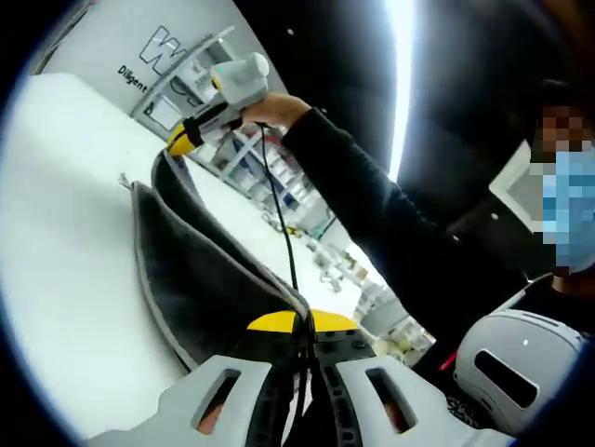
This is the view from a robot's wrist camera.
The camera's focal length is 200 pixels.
Please tell me the depth of pixel 162,83 as seen from the camera.
A: 7.3 ft
B: 3.9 ft
C: 2.1 ft
B
What is the Euclidean distance between pixel 221,173 and pixel 453,191?
A: 36.3 ft
B: 62.8 ft
C: 12.1 ft
D: 20.9 ft
C
depth check: pixel 453,191 vs pixel 400,126, which is farther
A: pixel 453,191
B: pixel 400,126
A
Of pixel 422,174 and pixel 336,76, which one is farther from the camera?
A: pixel 422,174
B: pixel 336,76
A
Report the depth value at pixel 221,173.
A: 27.4 ft
B: 15.0 ft
C: 8.3 ft
D: 49.9 ft
C
If I drew a straight line from pixel 422,174 to pixel 400,126, how long would it be?
A: 18.9 ft
B: 4.5 ft
C: 9.2 ft
B
Please tell me the depth of pixel 449,191 as seen from the camera.
A: 8.8 ft
B: 36.3 ft
C: 22.6 ft
D: 14.1 ft
A
